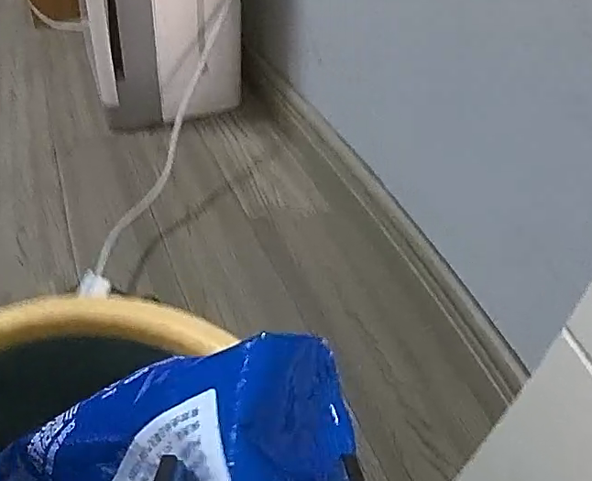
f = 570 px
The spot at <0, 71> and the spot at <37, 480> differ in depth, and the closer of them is the spot at <37, 480>.
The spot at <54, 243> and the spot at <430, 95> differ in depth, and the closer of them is the spot at <430, 95>.
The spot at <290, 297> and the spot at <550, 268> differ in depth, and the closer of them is the spot at <550, 268>.
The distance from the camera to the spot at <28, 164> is 33.0 in.
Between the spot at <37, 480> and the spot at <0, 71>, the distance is 47.5 in.
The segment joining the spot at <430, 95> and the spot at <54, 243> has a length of 19.7 in.
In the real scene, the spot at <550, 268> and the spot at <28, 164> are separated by 30.2 in, point to point.
